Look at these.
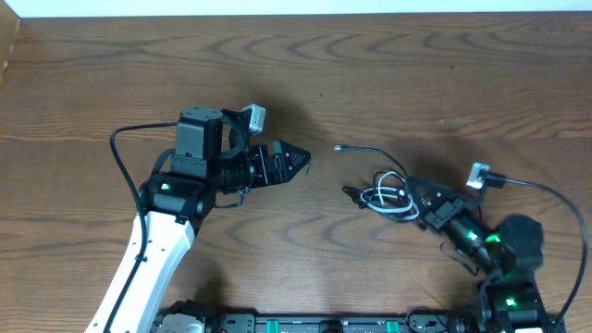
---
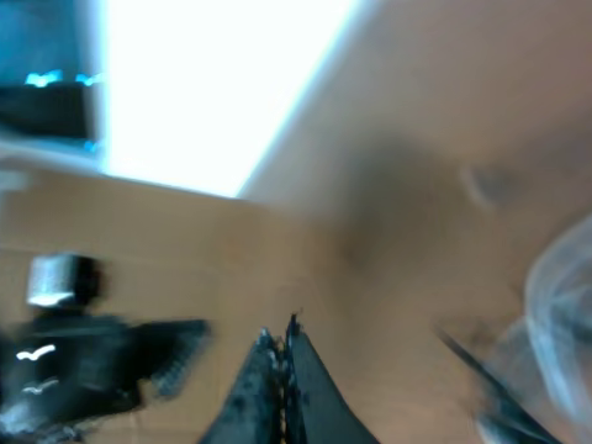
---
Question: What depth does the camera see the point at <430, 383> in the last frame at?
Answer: 12.8 in

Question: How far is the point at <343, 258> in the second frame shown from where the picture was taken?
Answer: 19.1 in

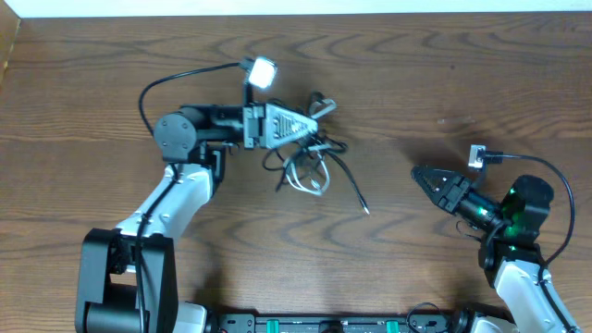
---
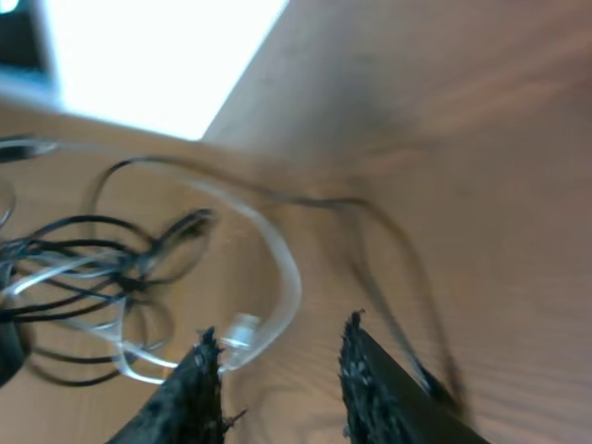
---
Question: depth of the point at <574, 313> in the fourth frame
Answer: 6.9 in

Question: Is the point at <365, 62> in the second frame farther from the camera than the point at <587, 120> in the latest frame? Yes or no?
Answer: yes

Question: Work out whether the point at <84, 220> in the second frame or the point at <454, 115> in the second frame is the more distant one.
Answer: the point at <84, 220> in the second frame

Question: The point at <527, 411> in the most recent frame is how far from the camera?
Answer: 7.3 in

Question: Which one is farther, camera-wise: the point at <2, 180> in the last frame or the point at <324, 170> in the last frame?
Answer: the point at <2, 180> in the last frame

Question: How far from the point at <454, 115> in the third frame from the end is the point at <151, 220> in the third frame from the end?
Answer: 33.9 in

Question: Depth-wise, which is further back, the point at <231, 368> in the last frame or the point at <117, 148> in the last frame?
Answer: the point at <117, 148> in the last frame

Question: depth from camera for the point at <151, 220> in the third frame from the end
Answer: 40.6 in

